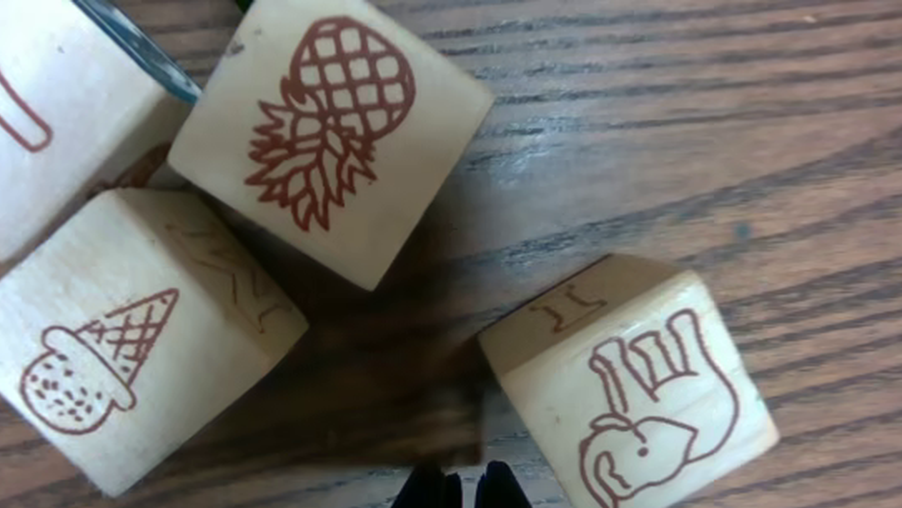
Width across the pale wooden cube at (138, 322), please. [centimeters] Round it.
=> The span of the pale wooden cube at (138, 322) from edge to edge is 4cm.
